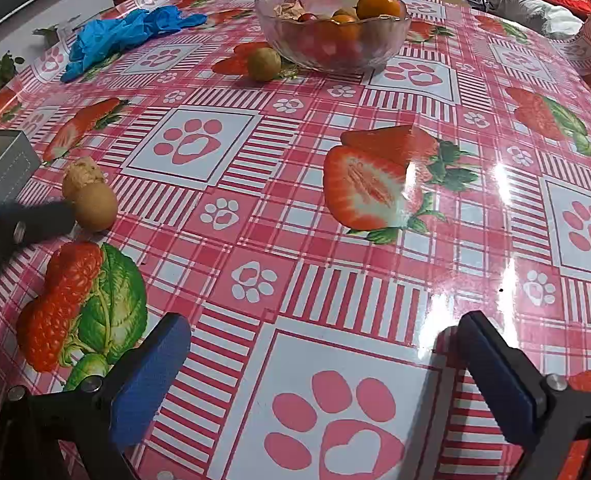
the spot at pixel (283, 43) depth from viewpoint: 7.7 inches
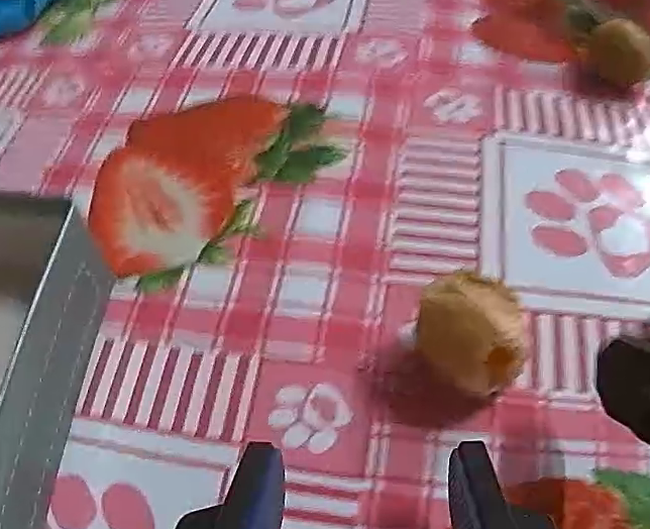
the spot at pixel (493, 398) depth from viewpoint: 5.8 inches
